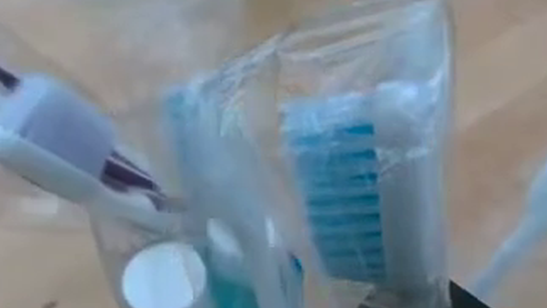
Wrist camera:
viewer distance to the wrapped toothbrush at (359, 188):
8 centimetres
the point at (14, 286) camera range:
26 centimetres
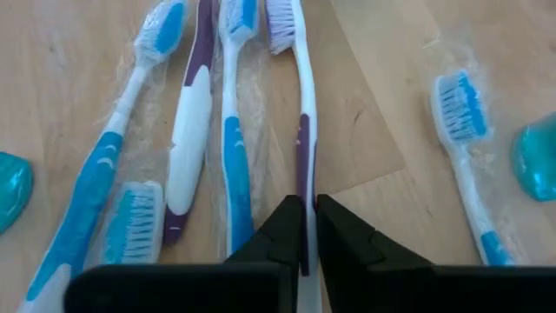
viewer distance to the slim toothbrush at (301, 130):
10 centimetres
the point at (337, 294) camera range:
8 centimetres
